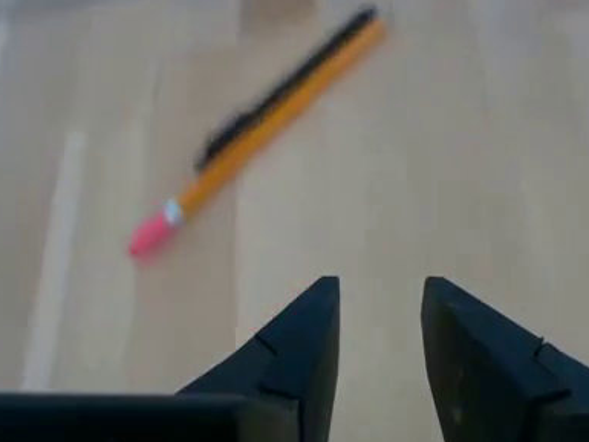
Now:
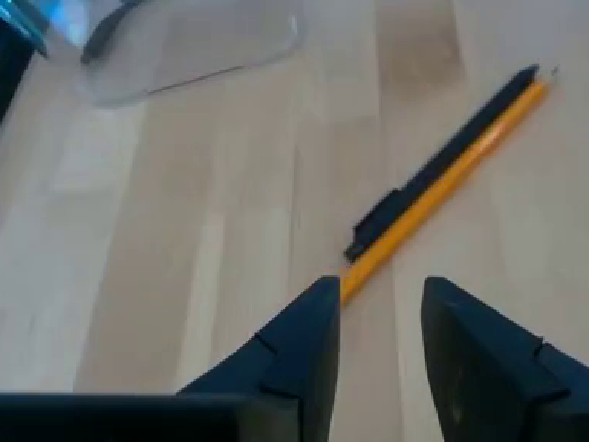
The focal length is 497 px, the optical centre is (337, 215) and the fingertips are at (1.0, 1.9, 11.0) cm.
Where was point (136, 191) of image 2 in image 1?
out of view
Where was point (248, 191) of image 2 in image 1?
[109, 114]
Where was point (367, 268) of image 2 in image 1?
[214, 184]
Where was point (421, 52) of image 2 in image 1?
out of view
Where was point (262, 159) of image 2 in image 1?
[123, 84]
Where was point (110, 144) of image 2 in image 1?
out of view
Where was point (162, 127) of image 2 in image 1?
[23, 49]
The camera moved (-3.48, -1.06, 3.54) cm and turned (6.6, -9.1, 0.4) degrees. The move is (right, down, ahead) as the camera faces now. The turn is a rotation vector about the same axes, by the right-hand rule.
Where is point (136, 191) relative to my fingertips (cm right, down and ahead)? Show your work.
Match in image 1: out of view, so can't triangulate
Estimated depth ≈ 26.7 cm
Right of the camera = (x - centre x) * depth / focal length = (136 - 337) * 26.7 / 497 = -10.8 cm
Down from the camera = (y - centre y) * depth / focal length = (191 - 215) * 26.7 / 497 = -1.3 cm
Offset = (right, down, depth) - fingertips = (-10.8, -1.3, 26.7) - (1.0, 1.9, 11.0) = (-11.8, -3.2, 15.7) cm
Between the fingers? no
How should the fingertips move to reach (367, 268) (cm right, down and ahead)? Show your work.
Match in image 1: (214, 184)
Lens distortion: small
Corrected for the turn = (214, 184) rotated by (-6.6, 9.1, -0.4) degrees = (295, 242)
Parallax in x = 295 - 367 = -72 px
Pixels from centre = 295 - 337 = -42 px
Depth = (focal length * move right - pixels from centre * move ahead) / parallax = (497 * (-3.48) - (-42) * 3.54) / (-72) = (-1729.56 - (-148.68)) / (-72) = -1580.88 / (-72) = 22.0 cm
Right of the camera = (x - centre x) * depth / focal length = (367 - 337) * 22.0 / 497 = 1.3 cm
Down from the camera = (y - centre y) * depth / focal length = (268 - 215) * 22.0 / 497 = 2.3 cm
Offset = (right, down, depth) - fingertips = (1.3, 2.3, 22.0) - (1.0, 1.9, 11.0) = (0.3, 0.4, 11.0) cm
Between the fingers? no
